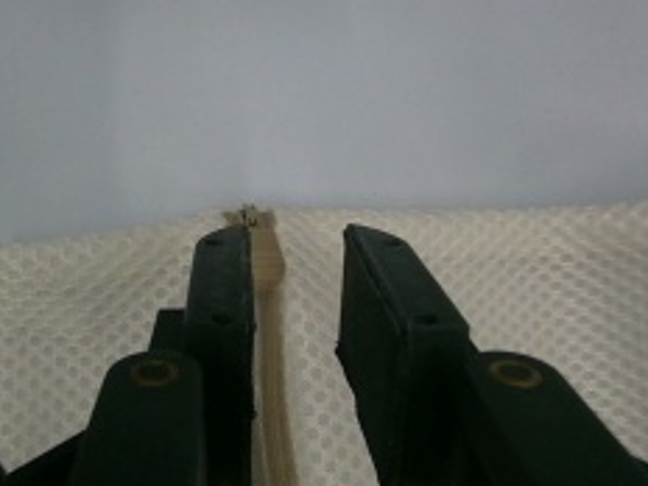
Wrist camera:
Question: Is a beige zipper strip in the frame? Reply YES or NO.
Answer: YES

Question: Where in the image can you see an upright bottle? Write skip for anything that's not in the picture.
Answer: skip

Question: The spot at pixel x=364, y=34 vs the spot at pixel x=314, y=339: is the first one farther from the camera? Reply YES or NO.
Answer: YES

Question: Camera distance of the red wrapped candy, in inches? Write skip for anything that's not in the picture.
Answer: skip

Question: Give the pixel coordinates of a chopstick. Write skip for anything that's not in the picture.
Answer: skip

